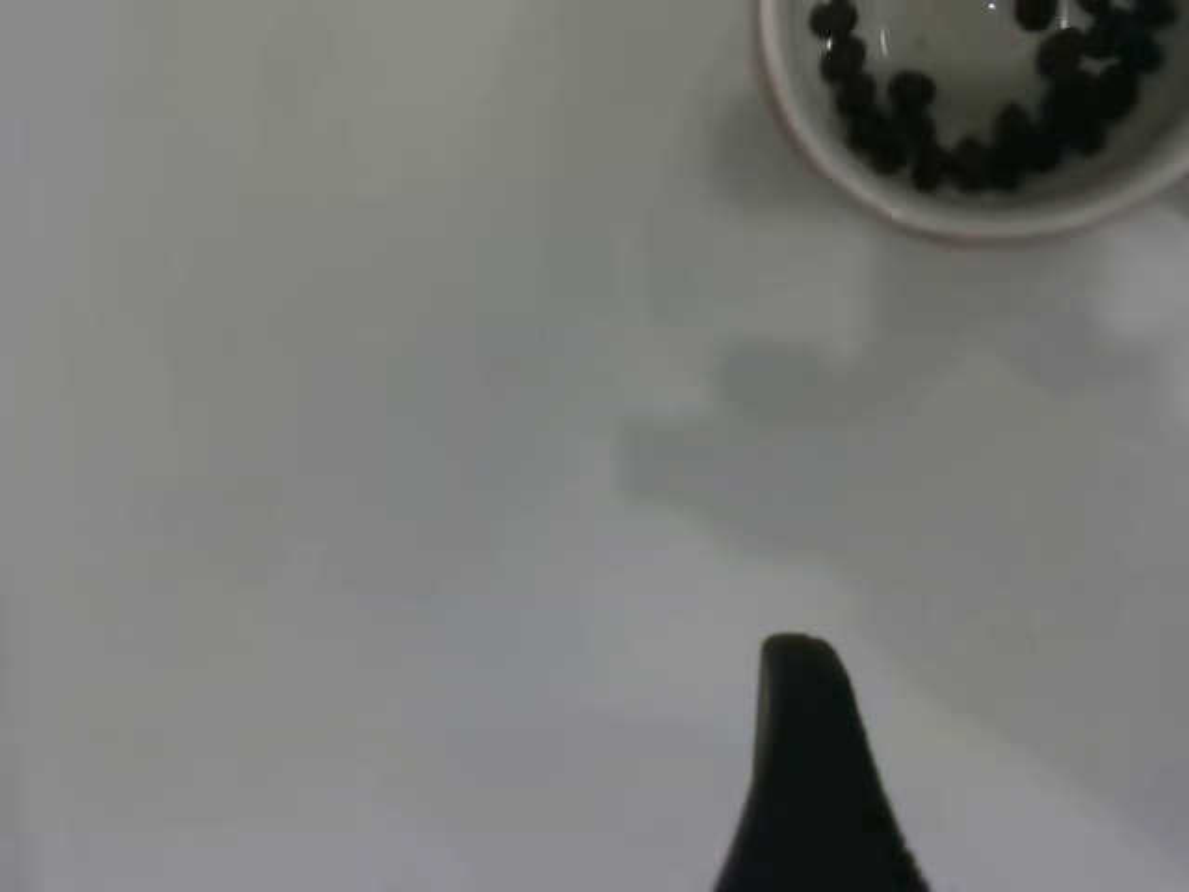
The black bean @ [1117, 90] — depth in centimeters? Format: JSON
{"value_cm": 25.2}
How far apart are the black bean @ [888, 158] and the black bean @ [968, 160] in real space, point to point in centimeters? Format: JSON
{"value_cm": 1.8}
